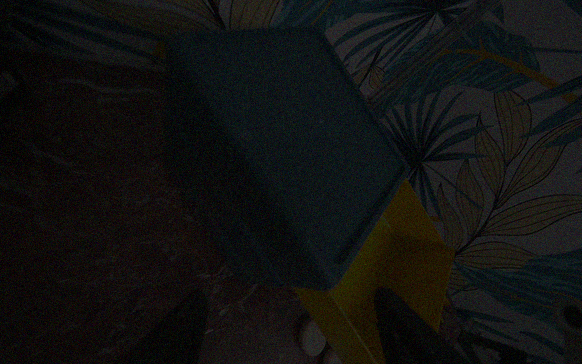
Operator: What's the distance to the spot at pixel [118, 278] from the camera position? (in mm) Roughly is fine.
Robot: 252 millimeters.
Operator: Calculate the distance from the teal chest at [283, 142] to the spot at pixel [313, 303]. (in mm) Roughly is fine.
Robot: 137 millimeters.
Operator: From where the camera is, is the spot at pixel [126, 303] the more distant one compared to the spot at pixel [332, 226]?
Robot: Yes.
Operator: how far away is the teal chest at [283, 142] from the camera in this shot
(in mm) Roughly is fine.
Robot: 165 millimeters.
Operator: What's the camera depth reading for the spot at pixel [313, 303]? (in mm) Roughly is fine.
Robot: 184 millimeters.
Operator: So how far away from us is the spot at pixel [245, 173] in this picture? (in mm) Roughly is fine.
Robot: 150 millimeters.
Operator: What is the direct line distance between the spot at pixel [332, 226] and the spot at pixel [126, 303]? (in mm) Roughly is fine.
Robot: 272 millimeters.
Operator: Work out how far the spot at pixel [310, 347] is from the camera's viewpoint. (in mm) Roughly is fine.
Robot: 325 millimeters.
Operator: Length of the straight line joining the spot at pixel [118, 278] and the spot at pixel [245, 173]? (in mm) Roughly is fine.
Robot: 240 millimeters.
